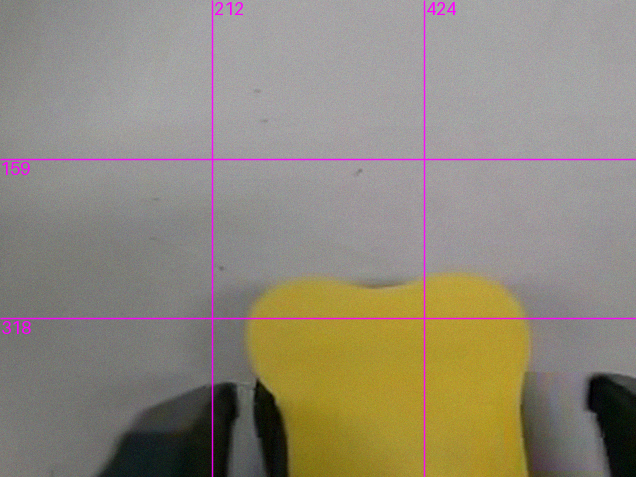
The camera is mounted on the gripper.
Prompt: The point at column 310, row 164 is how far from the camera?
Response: About 13.9 centimeters

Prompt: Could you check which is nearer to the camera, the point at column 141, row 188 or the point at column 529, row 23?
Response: The point at column 141, row 188

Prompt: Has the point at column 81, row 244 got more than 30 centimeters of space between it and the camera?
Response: No

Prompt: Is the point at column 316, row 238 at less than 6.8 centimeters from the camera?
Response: No

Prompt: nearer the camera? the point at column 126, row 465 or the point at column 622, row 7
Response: The point at column 126, row 465

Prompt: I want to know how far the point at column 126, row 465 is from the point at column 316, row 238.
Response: About 6.2 centimeters

